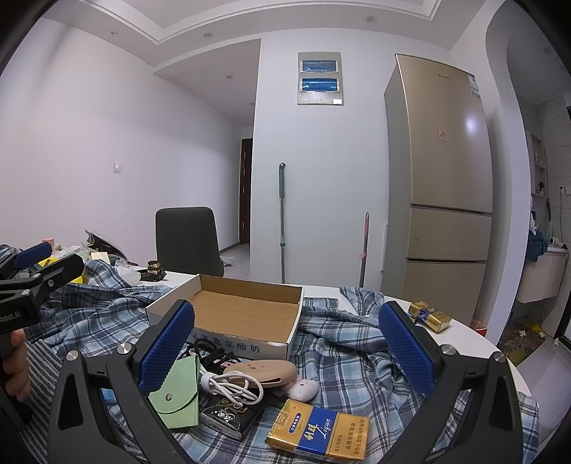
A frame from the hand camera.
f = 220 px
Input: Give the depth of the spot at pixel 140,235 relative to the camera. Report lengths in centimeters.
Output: 192.2cm
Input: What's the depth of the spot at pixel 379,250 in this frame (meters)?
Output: 1.411m
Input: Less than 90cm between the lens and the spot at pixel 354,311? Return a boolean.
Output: true
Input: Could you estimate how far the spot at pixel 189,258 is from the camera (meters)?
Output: 1.191m
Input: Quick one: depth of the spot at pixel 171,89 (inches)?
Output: 76.5in
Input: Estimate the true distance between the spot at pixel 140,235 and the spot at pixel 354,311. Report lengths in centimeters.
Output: 222.7cm
